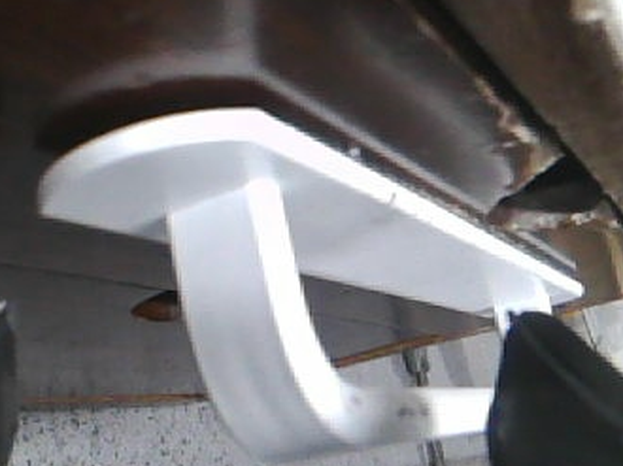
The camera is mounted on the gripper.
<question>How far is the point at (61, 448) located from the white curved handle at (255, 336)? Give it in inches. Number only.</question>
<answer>9.3</answer>
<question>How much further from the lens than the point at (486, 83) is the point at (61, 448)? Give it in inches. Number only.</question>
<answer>8.5</answer>
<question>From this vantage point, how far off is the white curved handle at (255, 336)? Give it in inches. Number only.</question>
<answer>4.4</answer>
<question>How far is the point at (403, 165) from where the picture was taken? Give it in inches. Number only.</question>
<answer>5.2</answer>
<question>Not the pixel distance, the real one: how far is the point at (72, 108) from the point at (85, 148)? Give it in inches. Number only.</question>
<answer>0.3</answer>
